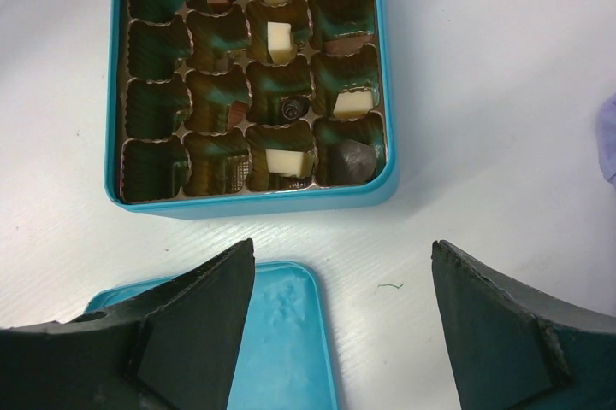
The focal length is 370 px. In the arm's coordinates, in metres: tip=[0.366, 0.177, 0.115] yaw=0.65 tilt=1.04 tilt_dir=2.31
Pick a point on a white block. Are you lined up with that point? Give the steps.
White block: at (280, 46)
Going straight down, the gripper lands at: (367, 253)
Gap right in the image ≈ -0.054 m
Gap up in the image ≈ 0.136 m
Image right, in the arm's axes = (cos(yaw), sin(yaw)) = (cos(0.65), sin(0.65)) = (0.796, 0.605)
Image up, in the arm's axes = (-sin(yaw), cos(yaw)) = (-0.605, 0.796)
Move = gap right × image right + gap up × image up = -0.054 × (0.796, 0.605) + 0.136 × (-0.605, 0.796) = (-0.125, 0.076) m
Goal = tip + move = (0.366, 0.177) + (-0.125, 0.076) = (0.241, 0.253) m
Length of the move = √((-0.125)² + 0.076²) = 0.146 m
Lined up (within 0.02 m)? 0.146 ≥ 0.02, so no
